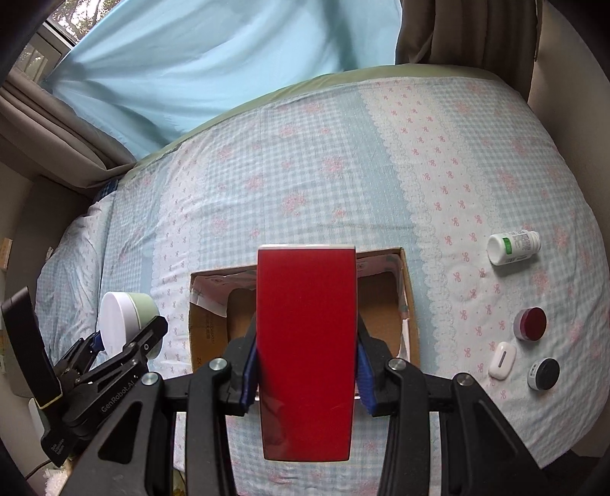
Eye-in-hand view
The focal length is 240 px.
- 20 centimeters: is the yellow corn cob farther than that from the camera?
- yellow corn cob not found
- Locate a cardboard box and estimate the distance from the camera (centimetres).
- column 410, row 305, 24 centimeters
- Give a pixel on a green-sided jar, and its distance along the optical axis in centimetres.
- column 122, row 317, 15 centimeters
- does the tall red box sit further than 4 centimeters away from the lens
- yep
